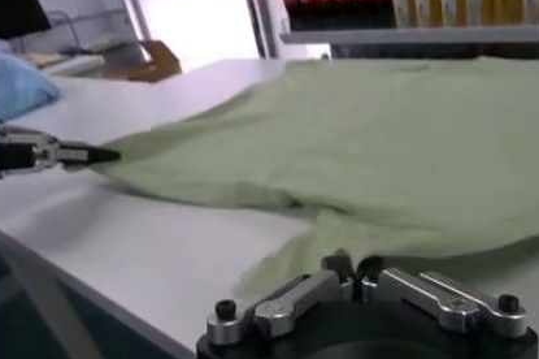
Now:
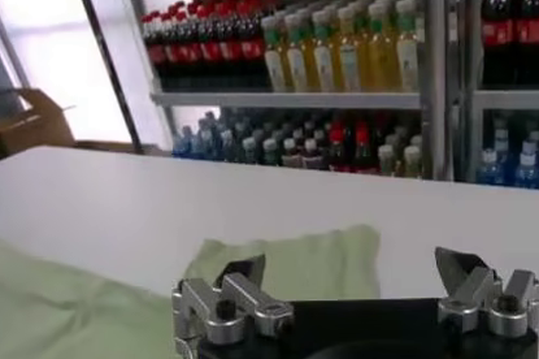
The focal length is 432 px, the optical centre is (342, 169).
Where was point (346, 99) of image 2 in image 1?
[468, 33]
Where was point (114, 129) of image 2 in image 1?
hidden
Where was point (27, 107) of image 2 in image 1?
[148, 58]
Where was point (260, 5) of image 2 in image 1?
out of view
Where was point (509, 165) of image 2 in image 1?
out of view
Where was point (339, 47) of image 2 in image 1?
out of view
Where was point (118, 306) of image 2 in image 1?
[361, 127]
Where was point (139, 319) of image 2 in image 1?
[381, 131]
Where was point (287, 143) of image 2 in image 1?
hidden
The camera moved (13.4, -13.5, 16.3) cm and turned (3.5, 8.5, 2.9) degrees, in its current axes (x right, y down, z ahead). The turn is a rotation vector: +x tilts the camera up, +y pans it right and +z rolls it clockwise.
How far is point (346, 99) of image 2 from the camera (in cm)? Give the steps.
Same point in image 1: (468, 33)
Lens distortion: small
With the camera's turn undone = (468, 33) rotated by (-3.5, -8.5, -2.9) degrees = (393, 61)
Parallax in x = 393 − 346 = 47 px
Pixels from centre = 393 − 342 = 51 px
Depth = (focal length × move right − pixels from centre × move ahead) ÷ parallax = (432 × 13.4 − 51 × 16.3) ÷ 47 = (5788.8 − 831.3) ÷ 47 = 4957.5 ÷ 47 = 105.5 cm
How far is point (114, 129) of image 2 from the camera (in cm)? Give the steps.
Same point in image 1: hidden, so can't triangulate
Depth by eye ≈ 256.4 cm
